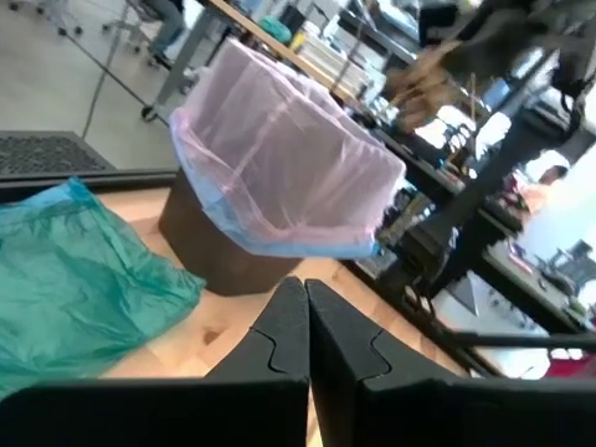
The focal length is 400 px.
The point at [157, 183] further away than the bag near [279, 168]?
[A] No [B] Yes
[B] Yes
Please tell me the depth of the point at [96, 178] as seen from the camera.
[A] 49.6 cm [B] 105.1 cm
[A] 49.6 cm
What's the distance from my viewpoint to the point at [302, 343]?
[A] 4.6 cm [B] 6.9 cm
[B] 6.9 cm
